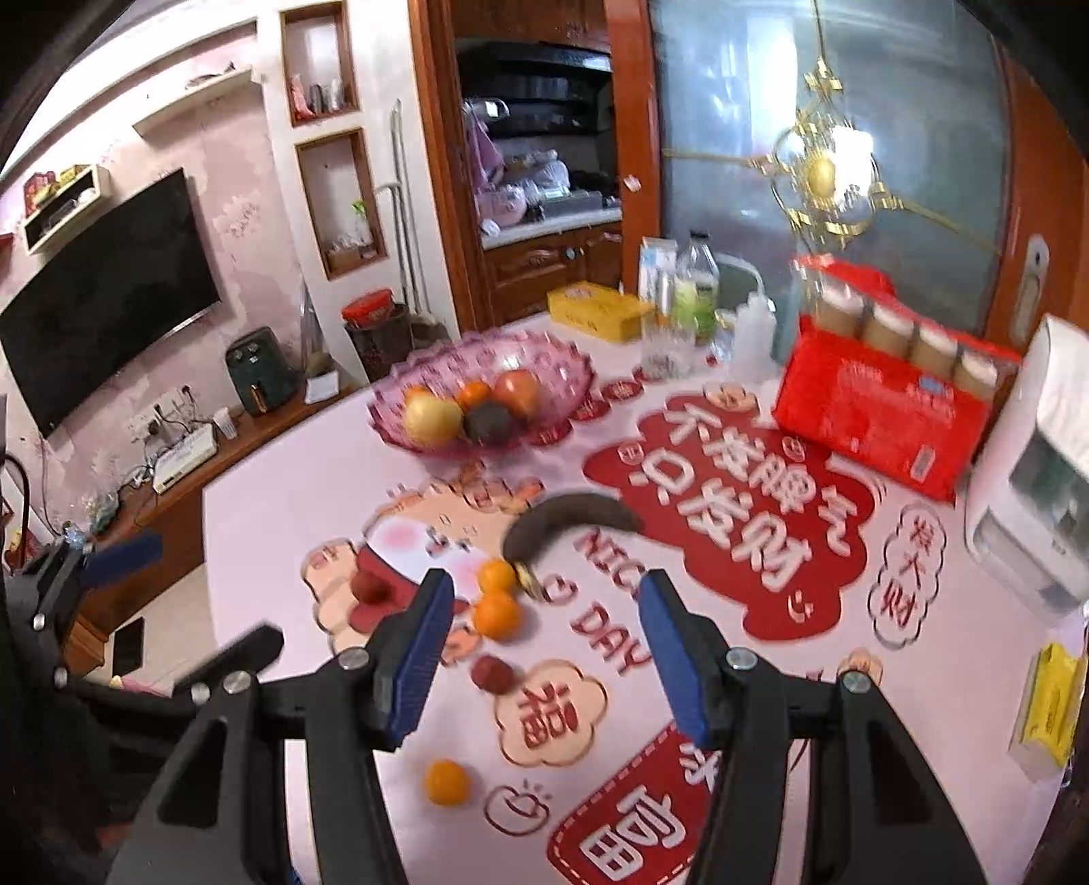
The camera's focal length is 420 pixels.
Thinking about the actual objects, which is larger, the dark fruit @ [489, 425] or the small orange @ [497, 613]?
Options: the dark fruit | the small orange
Answer: the dark fruit
Looking at the small orange @ [497, 613], would the dark fruit @ [489, 425] have to come closer to the camera or go farther from it to end up there?
Options: farther | closer
Answer: closer
Picture-wise, does getting the small orange @ [497, 613] to the dark fruit @ [489, 425] require moving it down or up?
Options: down | up
Answer: up
